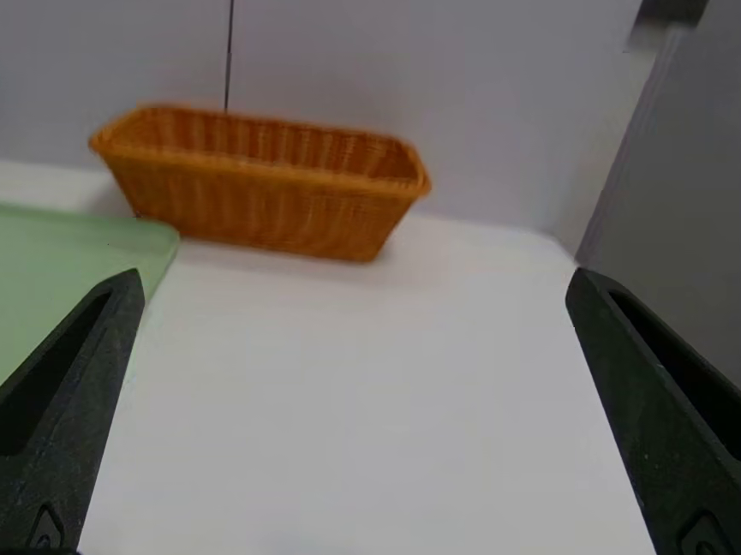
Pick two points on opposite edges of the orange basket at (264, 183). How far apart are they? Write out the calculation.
Real size ≈ 25.3 cm
Edge pixels: (104, 160), (411, 204)
Size in pixels = √((411 - 104)² + (204 - 160)²) = 310 px
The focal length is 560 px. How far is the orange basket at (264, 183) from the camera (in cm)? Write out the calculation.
Depth = focal length × real size / size in pixels = 560 × 25.3 / 310 = 45.7 cm
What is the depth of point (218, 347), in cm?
36.8
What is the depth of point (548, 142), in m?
0.611
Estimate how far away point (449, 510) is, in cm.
27.1
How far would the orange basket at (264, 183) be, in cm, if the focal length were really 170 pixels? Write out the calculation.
Depth = focal length × real size / size in pixels = 170 × 25.3 / 310 = 13.9 cm
